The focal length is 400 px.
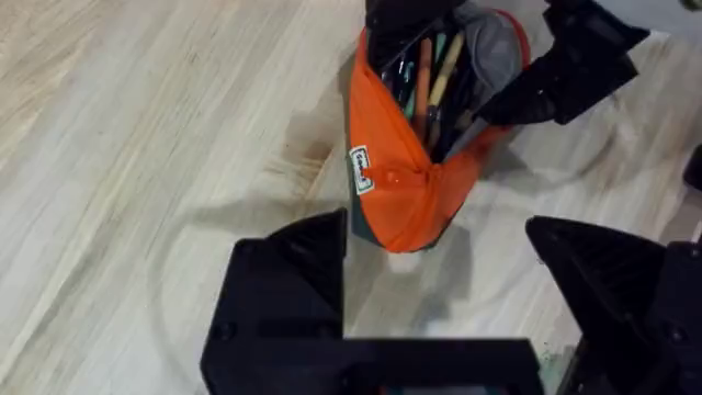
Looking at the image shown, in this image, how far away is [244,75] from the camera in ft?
1.18

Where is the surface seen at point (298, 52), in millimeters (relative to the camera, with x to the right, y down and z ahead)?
(-45, -137, 367)

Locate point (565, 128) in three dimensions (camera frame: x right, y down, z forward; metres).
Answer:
(0.213, -0.071, 0.391)

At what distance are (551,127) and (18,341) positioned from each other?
1.650ft

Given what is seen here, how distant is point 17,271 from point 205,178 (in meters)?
0.17

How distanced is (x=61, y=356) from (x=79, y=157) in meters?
0.16

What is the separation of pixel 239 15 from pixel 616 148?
0.38 metres

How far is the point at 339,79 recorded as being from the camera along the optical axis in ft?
1.21

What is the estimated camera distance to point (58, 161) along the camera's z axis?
1.101 ft

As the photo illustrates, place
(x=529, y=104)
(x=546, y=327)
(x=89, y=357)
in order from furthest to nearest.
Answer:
(x=546, y=327)
(x=89, y=357)
(x=529, y=104)

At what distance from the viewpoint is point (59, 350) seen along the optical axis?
32.4 cm

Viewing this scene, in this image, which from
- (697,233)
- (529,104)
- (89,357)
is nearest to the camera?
(529,104)

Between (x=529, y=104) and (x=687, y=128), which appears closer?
(x=529, y=104)

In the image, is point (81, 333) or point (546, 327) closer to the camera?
point (81, 333)

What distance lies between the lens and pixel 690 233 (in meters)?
0.40

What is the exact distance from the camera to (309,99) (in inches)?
14.33

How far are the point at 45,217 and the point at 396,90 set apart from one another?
0.31m

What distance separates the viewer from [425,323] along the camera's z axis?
14.12 inches

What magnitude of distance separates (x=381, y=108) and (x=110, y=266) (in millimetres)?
257

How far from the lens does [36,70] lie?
13.38 inches

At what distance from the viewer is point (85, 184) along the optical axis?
33.6 centimetres

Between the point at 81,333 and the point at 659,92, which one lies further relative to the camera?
the point at 659,92

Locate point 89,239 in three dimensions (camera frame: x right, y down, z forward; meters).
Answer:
(-0.215, 0.032, 0.333)
